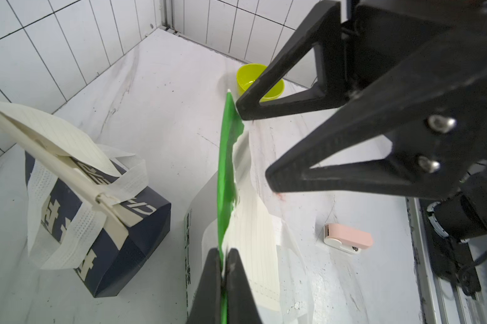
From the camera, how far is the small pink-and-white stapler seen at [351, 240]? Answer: 33.0 centimetres
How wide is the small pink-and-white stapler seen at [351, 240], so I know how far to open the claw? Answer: 4.2 centimetres
